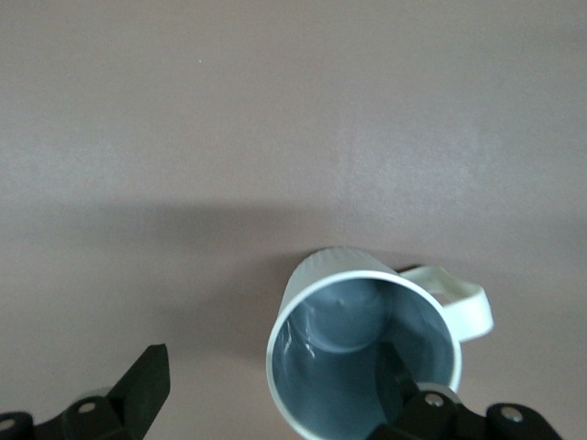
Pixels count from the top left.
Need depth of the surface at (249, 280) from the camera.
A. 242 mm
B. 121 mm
A
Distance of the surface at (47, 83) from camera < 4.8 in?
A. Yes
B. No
B
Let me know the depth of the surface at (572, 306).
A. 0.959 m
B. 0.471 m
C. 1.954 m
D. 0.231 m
D
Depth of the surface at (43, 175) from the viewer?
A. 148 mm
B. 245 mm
B
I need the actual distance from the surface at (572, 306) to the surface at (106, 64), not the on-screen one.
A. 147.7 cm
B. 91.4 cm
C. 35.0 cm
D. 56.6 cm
C
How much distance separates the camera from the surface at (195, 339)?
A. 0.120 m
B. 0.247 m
B
